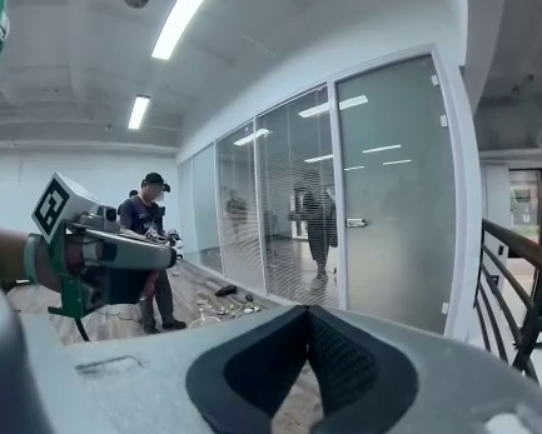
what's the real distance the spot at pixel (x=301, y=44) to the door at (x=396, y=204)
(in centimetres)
202 cm

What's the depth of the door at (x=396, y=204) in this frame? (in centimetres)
122 cm

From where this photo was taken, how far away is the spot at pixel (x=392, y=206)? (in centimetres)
124 cm

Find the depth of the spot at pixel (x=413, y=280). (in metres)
1.15 m

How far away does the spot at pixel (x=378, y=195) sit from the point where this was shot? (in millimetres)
1313 mm

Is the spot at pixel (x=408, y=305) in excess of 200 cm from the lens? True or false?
false

